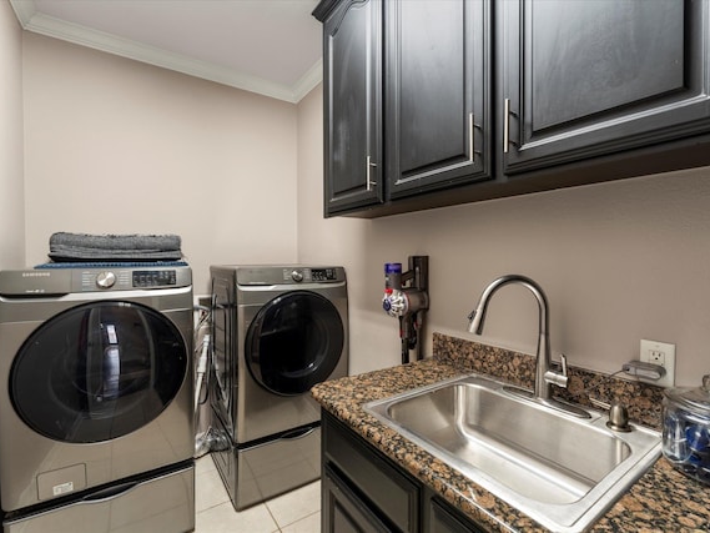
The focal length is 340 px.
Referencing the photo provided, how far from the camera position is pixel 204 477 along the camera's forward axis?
216 centimetres

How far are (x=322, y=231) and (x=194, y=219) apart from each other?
88cm

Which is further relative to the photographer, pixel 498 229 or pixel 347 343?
pixel 347 343

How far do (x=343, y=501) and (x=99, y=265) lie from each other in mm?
1380

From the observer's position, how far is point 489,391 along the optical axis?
119 centimetres

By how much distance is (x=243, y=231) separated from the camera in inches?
102

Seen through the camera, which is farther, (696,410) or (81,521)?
(81,521)

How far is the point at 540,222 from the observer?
1.15 metres

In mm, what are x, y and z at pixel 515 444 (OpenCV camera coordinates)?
(534, 589, 1104)

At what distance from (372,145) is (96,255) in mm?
1362

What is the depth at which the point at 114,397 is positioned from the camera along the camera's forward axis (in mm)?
1518

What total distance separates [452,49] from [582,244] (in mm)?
720

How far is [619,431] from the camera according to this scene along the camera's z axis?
88cm

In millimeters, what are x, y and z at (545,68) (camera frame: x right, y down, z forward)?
(458, -474, 795)

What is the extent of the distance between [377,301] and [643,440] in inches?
50.3

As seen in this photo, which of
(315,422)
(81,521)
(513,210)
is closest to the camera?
(513,210)

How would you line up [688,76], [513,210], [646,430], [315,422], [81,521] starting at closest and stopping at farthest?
[688,76] → [646,430] → [513,210] → [81,521] → [315,422]

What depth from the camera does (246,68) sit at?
2415mm

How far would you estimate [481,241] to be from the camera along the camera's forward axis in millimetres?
1350

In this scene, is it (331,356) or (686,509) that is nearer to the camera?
(686,509)

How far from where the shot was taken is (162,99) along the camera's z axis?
2299 mm

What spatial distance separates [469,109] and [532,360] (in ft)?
2.81

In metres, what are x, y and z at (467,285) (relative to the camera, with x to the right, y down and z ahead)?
(0.47, 0.08, 1.41)
